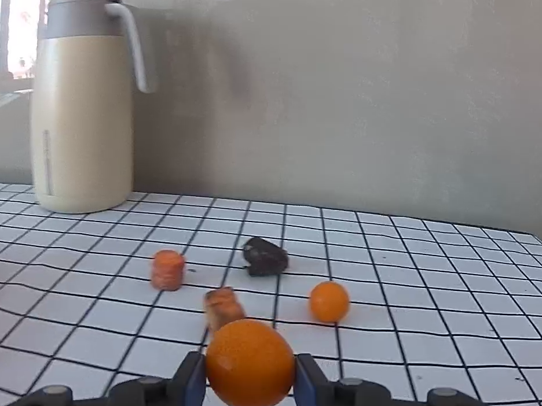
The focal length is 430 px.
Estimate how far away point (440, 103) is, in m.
0.54
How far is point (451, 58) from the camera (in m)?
0.51
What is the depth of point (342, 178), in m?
0.59
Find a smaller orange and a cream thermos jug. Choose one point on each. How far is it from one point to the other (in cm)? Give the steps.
Smaller orange: at (329, 302), depth ≈ 31.9 cm
Cream thermos jug: at (88, 44), depth ≈ 42.7 cm
Gap across the image ≈ 37.4 cm
Depth gap = 42.7 - 31.9 = 10.8 cm
Straight-line distance = sqrt(gap across the image^2 + depth gap^2) = sqrt(37.4^2 + 10.8^2) = 38.9 cm
